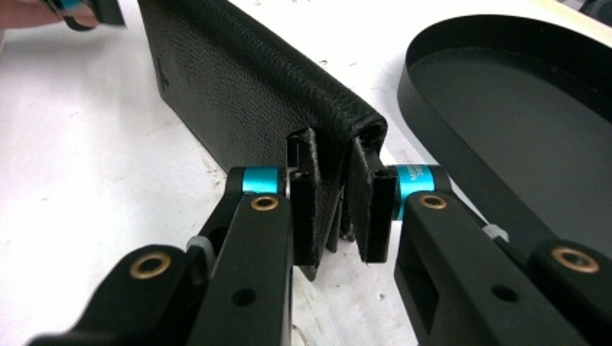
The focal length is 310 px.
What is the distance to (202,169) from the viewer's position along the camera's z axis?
19.9 centimetres

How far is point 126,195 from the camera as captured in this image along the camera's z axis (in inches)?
7.37

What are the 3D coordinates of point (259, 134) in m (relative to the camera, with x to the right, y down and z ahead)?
(-0.020, -0.016, 0.135)

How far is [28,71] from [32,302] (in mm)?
211

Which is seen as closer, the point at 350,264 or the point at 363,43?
the point at 350,264

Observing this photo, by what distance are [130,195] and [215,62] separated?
3.98 inches

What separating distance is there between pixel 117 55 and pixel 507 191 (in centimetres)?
31.4

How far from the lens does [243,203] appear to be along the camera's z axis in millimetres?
75

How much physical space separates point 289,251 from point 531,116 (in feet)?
0.786

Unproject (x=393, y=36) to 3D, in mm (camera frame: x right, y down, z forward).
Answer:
(82, -127, 293)

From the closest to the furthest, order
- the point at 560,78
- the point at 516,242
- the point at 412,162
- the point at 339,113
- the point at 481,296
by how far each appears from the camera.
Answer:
the point at 481,296 < the point at 339,113 < the point at 516,242 < the point at 412,162 < the point at 560,78

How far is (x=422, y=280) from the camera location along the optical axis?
0.239 ft

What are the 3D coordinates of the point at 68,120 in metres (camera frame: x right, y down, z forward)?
(-0.172, -0.038, 0.226)

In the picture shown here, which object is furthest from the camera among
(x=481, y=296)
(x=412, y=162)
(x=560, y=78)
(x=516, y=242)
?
(x=560, y=78)

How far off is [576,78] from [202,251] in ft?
1.001

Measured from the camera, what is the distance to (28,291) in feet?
0.503

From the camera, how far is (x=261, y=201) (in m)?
0.076

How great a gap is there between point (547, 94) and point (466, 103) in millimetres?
66

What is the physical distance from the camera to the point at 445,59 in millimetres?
265

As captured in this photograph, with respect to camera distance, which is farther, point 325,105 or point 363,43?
point 363,43

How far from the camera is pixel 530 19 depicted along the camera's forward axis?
0.244m

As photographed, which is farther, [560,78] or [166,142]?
[560,78]

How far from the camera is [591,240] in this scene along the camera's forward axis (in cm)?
16.7
